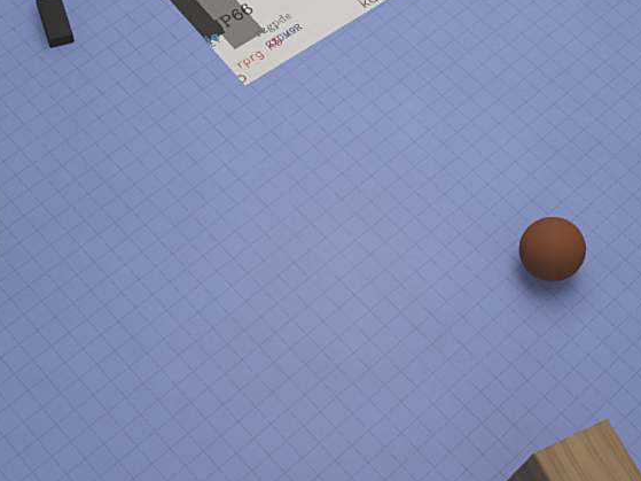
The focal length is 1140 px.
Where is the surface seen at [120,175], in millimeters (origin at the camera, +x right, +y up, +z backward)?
(-137, 45, -776)

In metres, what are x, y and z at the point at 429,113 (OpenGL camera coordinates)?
(0.078, 0.091, -0.825)

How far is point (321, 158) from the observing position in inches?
31.43

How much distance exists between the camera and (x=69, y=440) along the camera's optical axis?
0.690 metres

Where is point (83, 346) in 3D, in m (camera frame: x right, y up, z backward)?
(-0.151, -0.067, -0.718)

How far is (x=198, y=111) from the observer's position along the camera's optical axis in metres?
0.805

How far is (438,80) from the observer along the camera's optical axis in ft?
2.749

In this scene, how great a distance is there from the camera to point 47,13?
81.8 centimetres

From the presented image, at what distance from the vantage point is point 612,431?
0.651 m

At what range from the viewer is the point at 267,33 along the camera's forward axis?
84.2 cm

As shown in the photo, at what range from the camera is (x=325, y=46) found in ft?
2.762

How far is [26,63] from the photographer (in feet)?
2.654
